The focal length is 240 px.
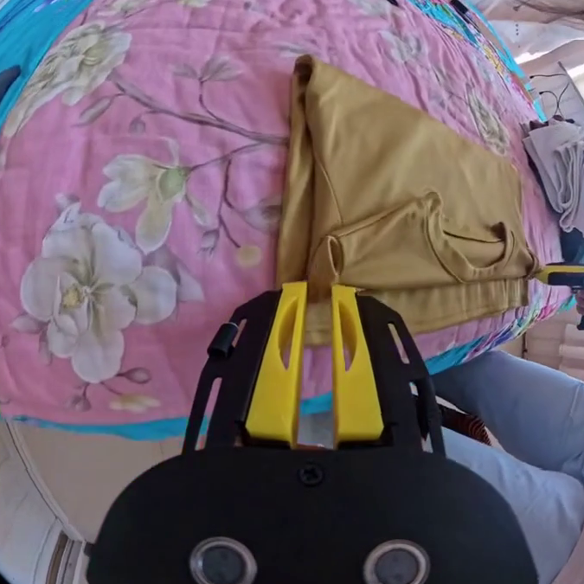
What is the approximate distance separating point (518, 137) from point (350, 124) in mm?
710

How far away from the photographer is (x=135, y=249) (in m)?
0.16

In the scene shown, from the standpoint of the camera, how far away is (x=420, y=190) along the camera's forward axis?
248 mm

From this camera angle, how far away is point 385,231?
21.3 centimetres

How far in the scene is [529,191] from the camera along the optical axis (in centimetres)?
39.5

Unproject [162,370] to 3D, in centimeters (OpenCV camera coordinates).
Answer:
(-10.5, 6.3, 17.7)

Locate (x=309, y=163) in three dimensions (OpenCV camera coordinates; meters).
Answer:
(0.013, -0.116, 0.200)

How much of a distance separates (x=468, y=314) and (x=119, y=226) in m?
0.41

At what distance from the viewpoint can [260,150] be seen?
0.631 ft

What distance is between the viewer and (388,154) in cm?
22.1

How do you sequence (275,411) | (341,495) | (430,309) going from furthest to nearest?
(430,309)
(275,411)
(341,495)

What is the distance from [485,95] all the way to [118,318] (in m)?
0.85

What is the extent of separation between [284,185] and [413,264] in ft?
0.50

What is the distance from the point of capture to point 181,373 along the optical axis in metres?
0.18

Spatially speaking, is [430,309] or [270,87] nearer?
[270,87]

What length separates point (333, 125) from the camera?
193mm

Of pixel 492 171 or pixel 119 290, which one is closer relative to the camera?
pixel 119 290

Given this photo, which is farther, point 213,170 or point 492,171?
point 492,171

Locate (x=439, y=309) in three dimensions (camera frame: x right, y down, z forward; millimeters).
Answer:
(182, 23, 266)

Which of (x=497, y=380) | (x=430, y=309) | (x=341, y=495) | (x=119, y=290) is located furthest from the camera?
(x=497, y=380)

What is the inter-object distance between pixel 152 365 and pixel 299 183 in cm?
19.3

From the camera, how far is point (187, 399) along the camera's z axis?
192 mm

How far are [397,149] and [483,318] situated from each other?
0.957 ft
